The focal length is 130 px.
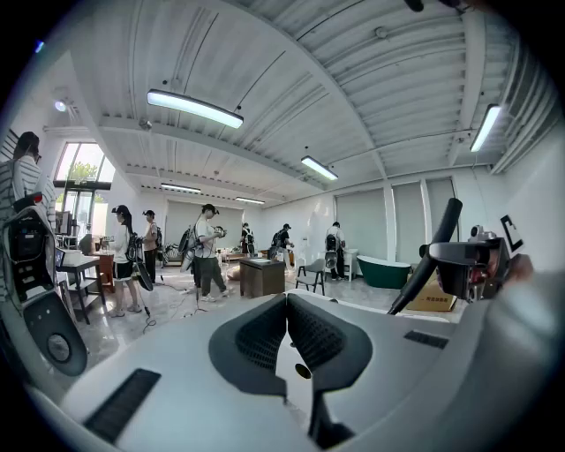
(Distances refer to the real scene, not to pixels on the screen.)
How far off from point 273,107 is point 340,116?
3.233 ft

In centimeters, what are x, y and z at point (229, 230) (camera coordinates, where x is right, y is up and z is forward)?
(-242.1, -17.3, 548.4)

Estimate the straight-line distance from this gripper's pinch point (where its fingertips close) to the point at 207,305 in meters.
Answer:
2.545

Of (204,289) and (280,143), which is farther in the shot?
(280,143)

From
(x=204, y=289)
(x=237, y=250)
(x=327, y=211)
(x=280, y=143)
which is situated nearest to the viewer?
(x=204, y=289)

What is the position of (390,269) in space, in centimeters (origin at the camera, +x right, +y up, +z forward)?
(224.0, -91.5, 233.9)

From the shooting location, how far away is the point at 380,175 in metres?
2.987

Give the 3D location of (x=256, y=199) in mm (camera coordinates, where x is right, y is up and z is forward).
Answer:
(-1164, 1122, 5240)

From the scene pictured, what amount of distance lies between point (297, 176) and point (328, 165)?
0.877 metres

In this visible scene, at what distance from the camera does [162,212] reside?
4.035 metres

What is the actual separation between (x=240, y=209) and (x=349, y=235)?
14.802 ft

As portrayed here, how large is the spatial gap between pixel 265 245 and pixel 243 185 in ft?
9.642

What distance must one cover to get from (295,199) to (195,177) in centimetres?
363.1

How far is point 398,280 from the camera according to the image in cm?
226.2

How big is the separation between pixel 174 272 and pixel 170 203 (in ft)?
8.737

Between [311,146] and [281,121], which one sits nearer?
[281,121]

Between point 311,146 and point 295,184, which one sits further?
point 295,184

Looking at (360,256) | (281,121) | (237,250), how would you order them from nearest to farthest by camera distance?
(281,121) → (360,256) → (237,250)

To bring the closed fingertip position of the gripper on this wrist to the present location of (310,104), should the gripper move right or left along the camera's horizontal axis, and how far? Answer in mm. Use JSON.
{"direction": "right", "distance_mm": 329}

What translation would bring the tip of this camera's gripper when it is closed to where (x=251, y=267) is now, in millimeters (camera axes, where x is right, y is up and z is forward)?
(-579, -634, 2026)

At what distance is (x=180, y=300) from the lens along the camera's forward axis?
1.855 meters

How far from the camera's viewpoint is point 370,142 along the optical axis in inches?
71.98

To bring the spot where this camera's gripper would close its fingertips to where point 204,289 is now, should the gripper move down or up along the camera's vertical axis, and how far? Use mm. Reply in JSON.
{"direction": "down", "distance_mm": 1046}

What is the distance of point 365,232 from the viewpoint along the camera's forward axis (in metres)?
3.514

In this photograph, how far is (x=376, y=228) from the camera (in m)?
3.291

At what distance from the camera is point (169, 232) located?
13.604 ft

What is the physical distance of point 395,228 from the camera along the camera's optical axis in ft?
9.514
